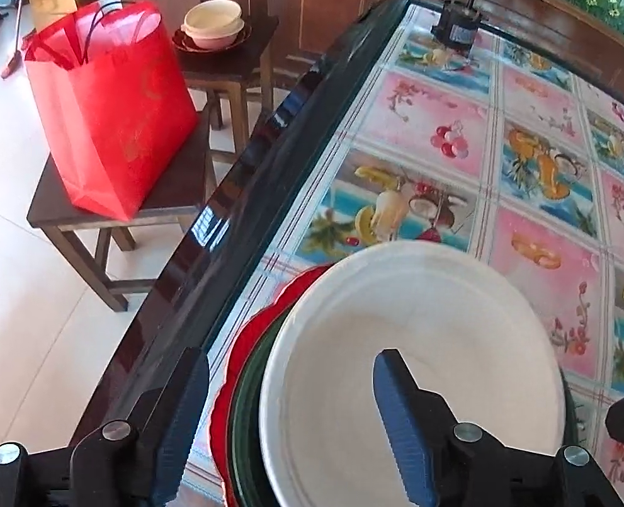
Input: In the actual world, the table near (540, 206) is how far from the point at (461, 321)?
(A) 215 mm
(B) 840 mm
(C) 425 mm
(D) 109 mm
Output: (A) 215 mm
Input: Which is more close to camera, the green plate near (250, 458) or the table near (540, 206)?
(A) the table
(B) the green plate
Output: (B) the green plate
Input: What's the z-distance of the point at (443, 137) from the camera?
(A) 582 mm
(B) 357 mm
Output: (B) 357 mm
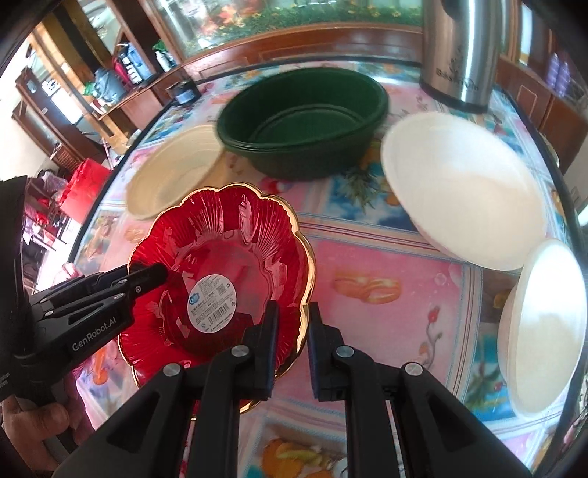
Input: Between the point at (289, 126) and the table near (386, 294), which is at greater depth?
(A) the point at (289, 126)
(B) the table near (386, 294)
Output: (A) the point at (289, 126)
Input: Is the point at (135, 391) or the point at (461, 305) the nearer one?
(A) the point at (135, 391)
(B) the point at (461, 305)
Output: (B) the point at (461, 305)
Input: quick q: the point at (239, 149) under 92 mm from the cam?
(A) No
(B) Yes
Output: (A) No
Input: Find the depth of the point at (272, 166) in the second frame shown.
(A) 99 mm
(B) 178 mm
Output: (B) 178 mm
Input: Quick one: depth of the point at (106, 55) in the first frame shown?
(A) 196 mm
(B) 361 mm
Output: (B) 361 mm
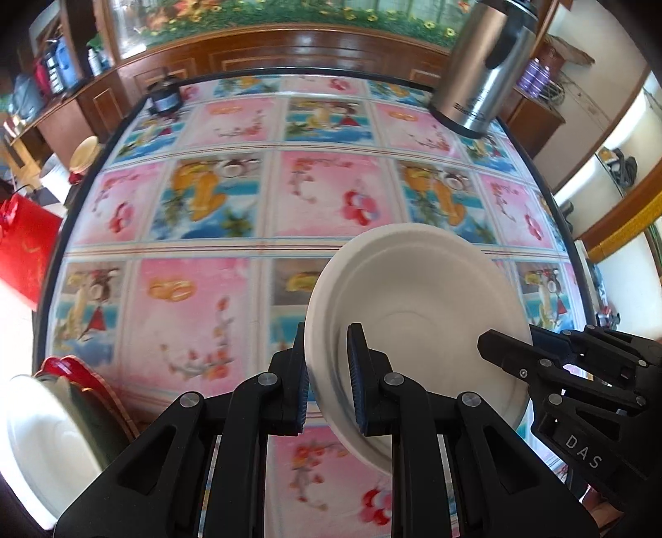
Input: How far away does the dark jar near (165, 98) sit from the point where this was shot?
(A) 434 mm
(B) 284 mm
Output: (B) 284 mm
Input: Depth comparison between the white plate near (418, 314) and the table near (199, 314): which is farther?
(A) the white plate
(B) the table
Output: (B) the table
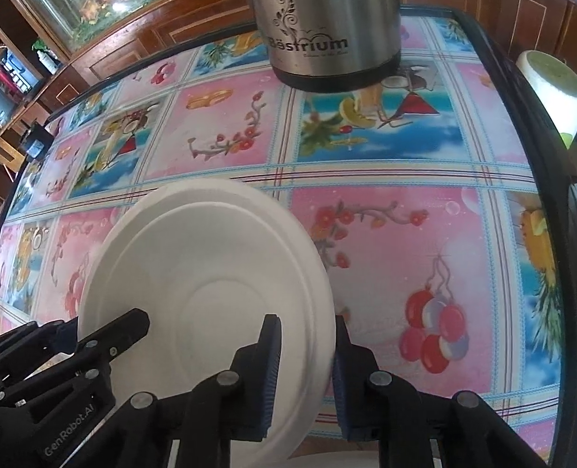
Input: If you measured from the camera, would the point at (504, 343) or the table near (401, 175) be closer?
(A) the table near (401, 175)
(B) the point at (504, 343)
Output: (B) the point at (504, 343)
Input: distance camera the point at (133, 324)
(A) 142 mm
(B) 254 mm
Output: (A) 142 mm
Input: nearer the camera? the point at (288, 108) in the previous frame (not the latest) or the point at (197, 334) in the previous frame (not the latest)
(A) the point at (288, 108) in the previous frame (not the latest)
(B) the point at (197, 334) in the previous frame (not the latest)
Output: (B) the point at (197, 334) in the previous frame (not the latest)
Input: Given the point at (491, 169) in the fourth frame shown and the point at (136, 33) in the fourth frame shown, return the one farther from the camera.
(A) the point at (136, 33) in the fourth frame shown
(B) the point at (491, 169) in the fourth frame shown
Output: (A) the point at (136, 33) in the fourth frame shown
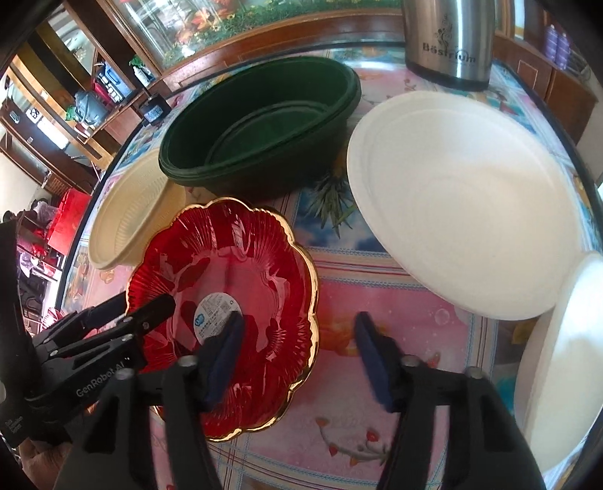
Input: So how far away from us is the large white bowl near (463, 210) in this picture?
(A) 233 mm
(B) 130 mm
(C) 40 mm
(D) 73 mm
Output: (B) 130 mm
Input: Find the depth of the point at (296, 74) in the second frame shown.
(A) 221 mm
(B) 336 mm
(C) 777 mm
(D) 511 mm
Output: (A) 221 mm
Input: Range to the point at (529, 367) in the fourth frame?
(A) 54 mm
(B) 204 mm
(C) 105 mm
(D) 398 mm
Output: (C) 105 mm
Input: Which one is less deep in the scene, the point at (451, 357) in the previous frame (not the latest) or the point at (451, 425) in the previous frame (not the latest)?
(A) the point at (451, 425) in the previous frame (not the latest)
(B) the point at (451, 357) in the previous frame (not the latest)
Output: (A) the point at (451, 425) in the previous frame (not the latest)
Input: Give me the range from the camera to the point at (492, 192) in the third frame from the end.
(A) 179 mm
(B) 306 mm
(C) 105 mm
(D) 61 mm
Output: (B) 306 mm
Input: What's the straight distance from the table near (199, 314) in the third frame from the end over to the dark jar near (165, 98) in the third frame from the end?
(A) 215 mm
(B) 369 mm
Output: (B) 369 mm
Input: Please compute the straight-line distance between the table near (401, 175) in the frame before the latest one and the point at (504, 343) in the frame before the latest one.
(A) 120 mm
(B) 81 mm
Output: (A) 120 mm
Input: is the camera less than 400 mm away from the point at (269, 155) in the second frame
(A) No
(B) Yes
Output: (B) Yes
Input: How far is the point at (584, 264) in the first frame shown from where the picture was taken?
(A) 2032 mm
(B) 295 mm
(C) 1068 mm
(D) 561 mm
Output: (B) 295 mm
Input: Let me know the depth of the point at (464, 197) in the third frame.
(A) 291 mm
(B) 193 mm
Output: (A) 291 mm
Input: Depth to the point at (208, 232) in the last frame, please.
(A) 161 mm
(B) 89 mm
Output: (A) 161 mm
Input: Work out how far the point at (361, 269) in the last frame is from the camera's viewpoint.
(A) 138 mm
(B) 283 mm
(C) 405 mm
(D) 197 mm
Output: (A) 138 mm
